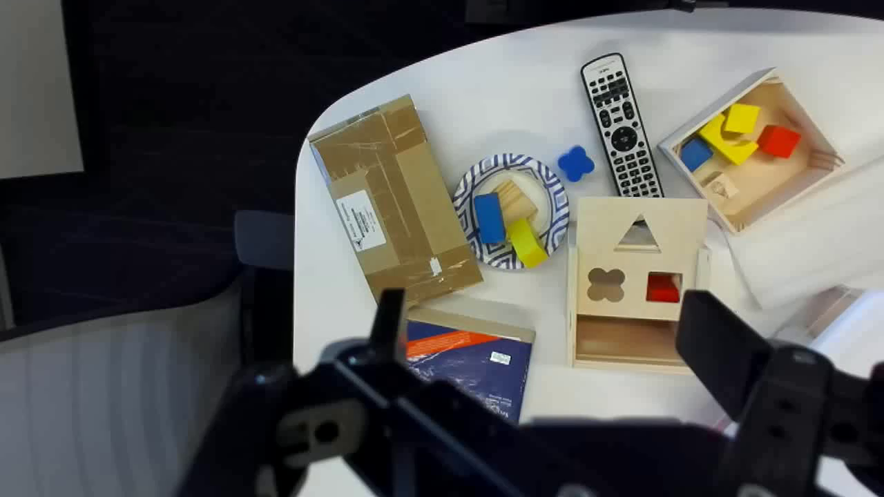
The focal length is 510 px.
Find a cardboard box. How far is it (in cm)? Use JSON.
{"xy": [407, 207], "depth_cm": 64.0}
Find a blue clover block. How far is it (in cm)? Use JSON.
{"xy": [577, 163], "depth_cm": 60.7}
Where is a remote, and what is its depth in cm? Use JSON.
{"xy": [623, 138], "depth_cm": 60.0}
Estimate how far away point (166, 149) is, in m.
1.734
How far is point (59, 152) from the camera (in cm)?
174.2
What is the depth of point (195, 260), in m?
1.813
